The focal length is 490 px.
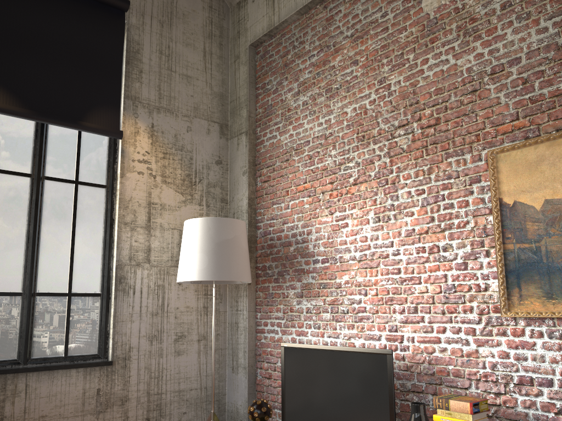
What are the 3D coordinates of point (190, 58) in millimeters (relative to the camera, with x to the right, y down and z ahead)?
(-1007, -1857, 5394)

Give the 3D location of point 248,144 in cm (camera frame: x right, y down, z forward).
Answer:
(-35, -88, 527)

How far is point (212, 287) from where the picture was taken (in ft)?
17.0

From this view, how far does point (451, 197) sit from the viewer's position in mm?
3399

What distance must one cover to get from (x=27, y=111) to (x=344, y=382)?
342 cm

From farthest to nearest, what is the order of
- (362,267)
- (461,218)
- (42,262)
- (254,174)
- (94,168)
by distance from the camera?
(254,174) > (94,168) > (42,262) > (362,267) > (461,218)

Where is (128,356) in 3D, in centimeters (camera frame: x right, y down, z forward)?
(-142, 121, 452)

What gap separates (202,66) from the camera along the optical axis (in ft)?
18.0

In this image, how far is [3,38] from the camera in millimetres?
4189

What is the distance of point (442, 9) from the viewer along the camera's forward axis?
3.62 meters

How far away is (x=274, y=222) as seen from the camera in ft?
16.2

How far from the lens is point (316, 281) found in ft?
14.4

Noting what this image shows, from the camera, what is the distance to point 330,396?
12.1ft

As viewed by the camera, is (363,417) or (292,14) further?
(292,14)

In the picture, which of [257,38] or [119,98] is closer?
[119,98]

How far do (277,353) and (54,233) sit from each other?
2339 millimetres

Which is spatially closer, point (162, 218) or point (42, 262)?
point (42, 262)

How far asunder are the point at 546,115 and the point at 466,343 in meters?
1.52

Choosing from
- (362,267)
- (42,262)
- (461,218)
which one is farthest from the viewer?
(42,262)

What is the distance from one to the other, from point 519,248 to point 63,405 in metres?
3.76

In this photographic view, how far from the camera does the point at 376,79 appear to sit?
4.06m

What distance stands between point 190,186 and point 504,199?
10.4 ft

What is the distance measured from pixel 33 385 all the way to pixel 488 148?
12.9 feet
